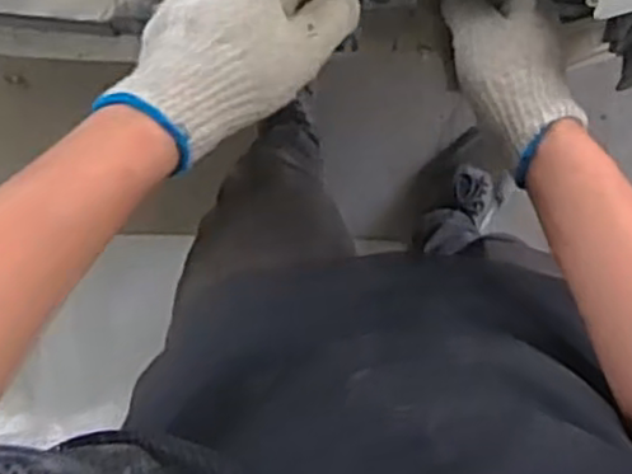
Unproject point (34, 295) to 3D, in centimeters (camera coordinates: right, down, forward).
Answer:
(-11.4, 2.2, 38.6)

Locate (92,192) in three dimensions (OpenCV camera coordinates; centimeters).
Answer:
(-9.5, -2.1, 39.4)

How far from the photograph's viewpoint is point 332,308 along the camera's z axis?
50.4cm

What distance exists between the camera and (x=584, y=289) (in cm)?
45.7

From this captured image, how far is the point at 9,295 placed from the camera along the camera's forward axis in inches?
14.74

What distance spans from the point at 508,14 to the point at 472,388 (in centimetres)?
23.0

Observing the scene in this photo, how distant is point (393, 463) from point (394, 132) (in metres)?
1.04

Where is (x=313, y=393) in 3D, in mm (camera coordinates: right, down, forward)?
(1, 66, 391)

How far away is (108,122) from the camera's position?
1.318ft

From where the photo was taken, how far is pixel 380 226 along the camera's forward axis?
134.2 centimetres

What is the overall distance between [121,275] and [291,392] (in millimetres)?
1136

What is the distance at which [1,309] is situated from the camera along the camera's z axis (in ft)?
1.22

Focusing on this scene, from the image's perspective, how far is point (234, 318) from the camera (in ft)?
1.87

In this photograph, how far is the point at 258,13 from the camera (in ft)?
1.38

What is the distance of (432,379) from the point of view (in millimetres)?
384

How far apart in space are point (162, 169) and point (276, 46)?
8.1 centimetres
